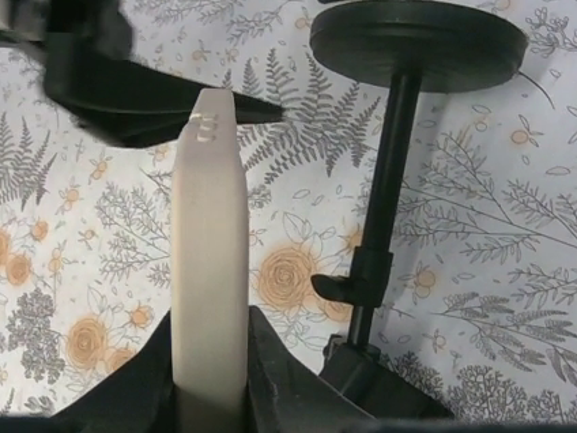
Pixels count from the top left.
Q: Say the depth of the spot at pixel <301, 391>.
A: 3.5 inches
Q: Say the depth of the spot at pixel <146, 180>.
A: 18.1 inches
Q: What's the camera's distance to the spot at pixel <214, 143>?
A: 4.0 inches
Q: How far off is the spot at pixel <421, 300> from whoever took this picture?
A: 13.9 inches
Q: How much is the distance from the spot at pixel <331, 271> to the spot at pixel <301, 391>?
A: 11.5 inches
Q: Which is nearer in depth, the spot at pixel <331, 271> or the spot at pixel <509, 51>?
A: the spot at pixel <509, 51>
